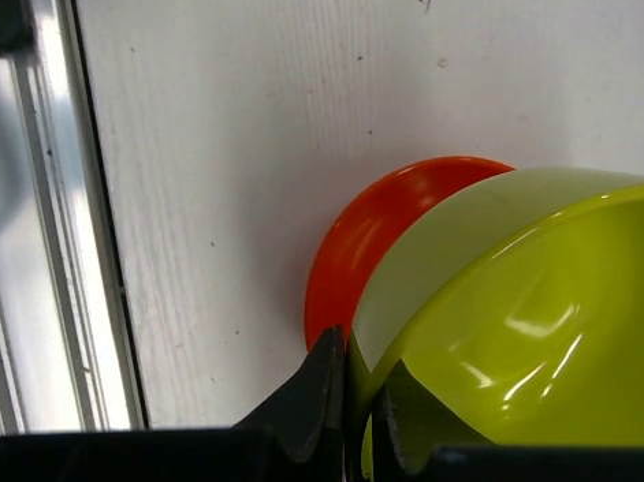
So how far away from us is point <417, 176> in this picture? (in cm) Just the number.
22.6

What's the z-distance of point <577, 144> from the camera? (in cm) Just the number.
25.6

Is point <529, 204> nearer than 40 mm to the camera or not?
no

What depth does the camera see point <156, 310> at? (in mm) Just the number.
232

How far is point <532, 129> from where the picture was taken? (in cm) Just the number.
25.1

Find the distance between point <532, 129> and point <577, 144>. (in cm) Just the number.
2.6

